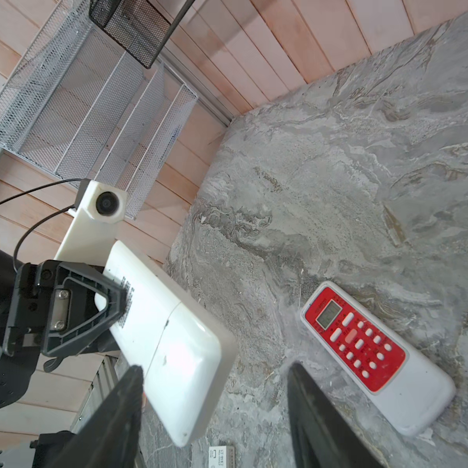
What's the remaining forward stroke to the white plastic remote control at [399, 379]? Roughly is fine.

0.07 meters

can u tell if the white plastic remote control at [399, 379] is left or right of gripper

right

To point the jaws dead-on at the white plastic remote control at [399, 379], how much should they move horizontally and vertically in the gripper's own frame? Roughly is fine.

0.15 meters to the right and 0.10 meters down

